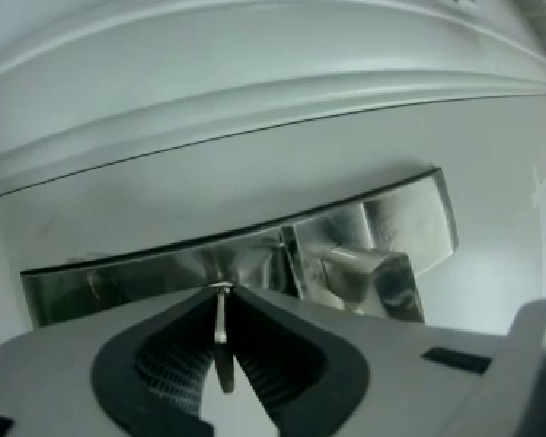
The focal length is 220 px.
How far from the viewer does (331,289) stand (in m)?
0.13

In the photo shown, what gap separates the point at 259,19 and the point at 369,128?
112 millimetres

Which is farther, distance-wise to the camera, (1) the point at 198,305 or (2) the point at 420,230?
(2) the point at 420,230

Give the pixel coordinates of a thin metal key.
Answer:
(222, 325)

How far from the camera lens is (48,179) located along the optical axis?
0.311 ft

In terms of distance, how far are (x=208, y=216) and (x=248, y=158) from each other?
43 millimetres

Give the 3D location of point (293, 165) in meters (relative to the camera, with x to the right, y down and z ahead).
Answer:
(0.013, -0.033, 0.139)

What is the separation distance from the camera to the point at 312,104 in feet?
0.47

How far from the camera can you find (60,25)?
7.2cm

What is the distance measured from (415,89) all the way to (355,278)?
0.18 m

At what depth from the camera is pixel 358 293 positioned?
0.10 metres

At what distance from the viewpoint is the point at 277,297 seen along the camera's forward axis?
101 millimetres

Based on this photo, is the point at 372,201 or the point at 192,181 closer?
the point at 192,181

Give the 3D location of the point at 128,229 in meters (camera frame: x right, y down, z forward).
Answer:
(-0.082, 0.009, 0.111)

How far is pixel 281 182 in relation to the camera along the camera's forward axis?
13.6cm

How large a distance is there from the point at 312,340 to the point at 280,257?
62 millimetres

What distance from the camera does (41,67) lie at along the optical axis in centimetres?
7.4
